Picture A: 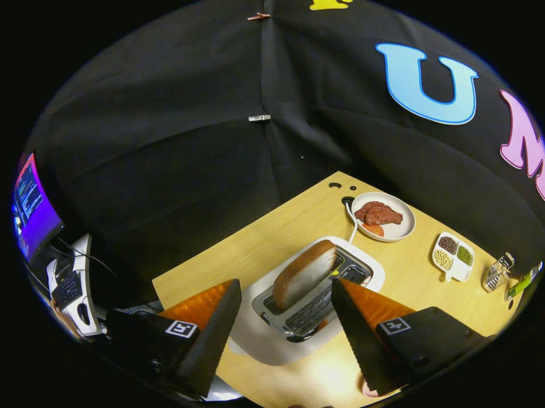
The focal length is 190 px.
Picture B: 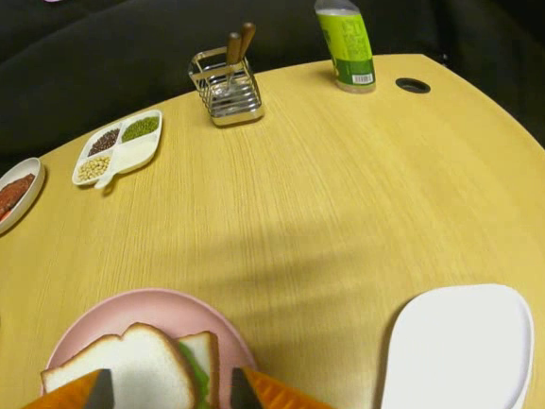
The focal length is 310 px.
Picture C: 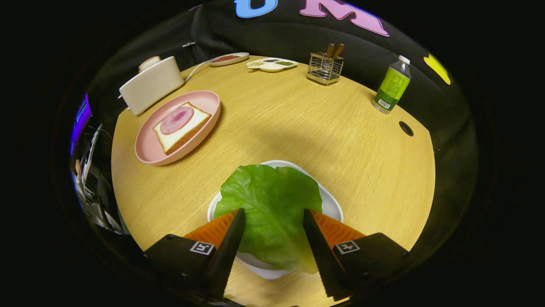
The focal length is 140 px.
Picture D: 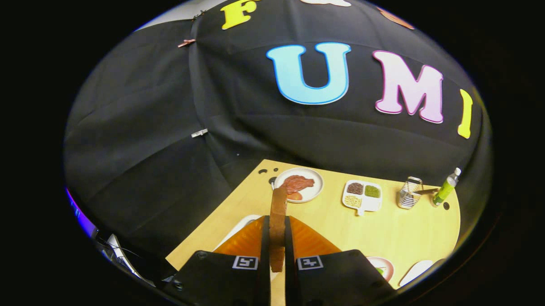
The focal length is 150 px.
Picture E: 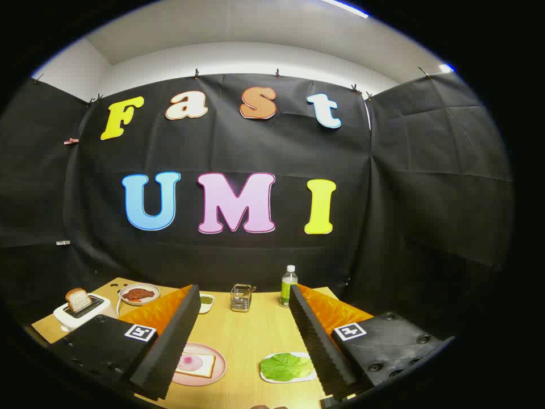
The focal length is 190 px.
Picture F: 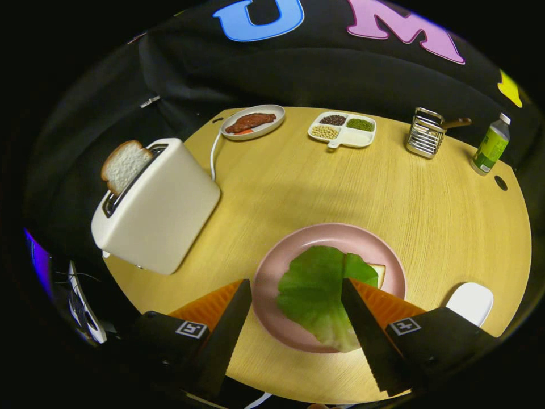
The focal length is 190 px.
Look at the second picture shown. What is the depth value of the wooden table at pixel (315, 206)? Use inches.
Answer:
Approx. 11.7 inches.
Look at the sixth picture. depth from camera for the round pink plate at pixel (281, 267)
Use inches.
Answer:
Approx. 9.6 inches.
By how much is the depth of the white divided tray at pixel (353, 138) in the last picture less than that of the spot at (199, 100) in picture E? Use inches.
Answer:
17.9 inches.
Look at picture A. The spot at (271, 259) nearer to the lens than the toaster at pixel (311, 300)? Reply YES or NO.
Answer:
NO.
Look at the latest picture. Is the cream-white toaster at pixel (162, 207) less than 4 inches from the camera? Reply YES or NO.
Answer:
NO.
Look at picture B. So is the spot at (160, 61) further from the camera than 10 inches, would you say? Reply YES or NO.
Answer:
YES.
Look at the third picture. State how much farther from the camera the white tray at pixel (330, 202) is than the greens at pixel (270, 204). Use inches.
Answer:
Approx. 0.8 inches.
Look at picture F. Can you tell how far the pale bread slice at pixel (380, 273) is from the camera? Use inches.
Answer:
Approx. 7.4 inches.
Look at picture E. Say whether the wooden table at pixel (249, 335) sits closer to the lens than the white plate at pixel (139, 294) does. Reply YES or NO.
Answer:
YES.
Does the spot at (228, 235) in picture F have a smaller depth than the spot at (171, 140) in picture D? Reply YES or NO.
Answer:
YES.
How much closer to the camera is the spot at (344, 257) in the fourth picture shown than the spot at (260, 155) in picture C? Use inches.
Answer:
5.6 inches.
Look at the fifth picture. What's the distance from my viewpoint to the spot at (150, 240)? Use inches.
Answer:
Approx. 30.7 inches.
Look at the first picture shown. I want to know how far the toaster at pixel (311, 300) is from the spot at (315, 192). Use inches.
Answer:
Approx. 19.4 inches.
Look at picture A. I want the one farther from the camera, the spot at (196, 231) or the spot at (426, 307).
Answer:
The spot at (196, 231).
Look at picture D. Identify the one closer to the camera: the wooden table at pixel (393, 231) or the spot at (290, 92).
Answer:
The wooden table at pixel (393, 231).
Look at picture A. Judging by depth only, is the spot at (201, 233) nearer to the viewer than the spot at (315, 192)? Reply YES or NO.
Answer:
NO.
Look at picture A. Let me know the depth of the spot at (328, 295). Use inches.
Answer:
Approx. 7.2 inches.
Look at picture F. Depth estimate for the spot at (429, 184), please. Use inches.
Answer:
Approx. 10.4 inches.
